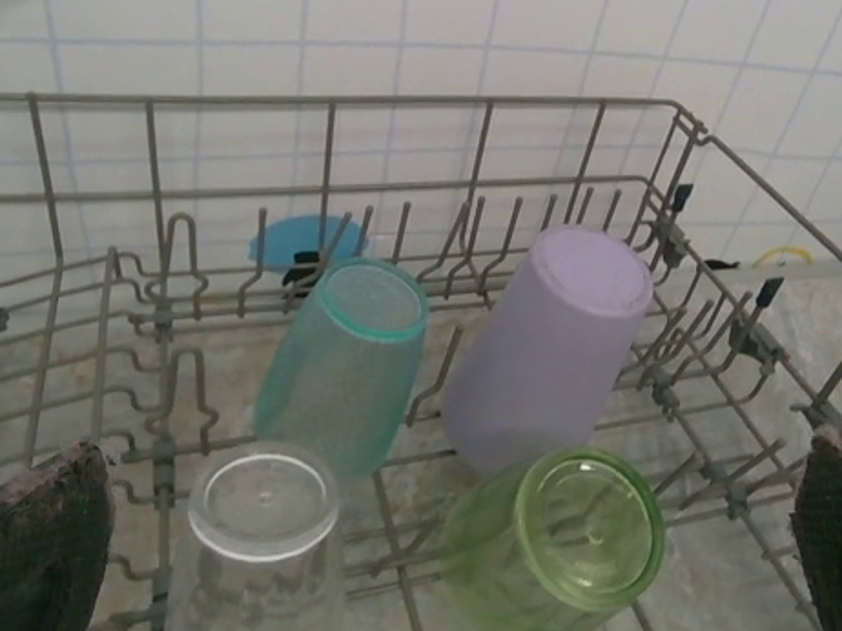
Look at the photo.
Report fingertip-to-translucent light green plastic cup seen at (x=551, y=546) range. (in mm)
Around 210 millimetres
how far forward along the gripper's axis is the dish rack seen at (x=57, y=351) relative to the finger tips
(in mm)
Around 302 millimetres
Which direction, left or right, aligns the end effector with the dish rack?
Left
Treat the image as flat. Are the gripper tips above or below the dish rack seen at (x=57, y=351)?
Below
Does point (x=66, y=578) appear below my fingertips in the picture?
Yes
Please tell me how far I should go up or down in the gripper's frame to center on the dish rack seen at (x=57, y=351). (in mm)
205 millimetres down
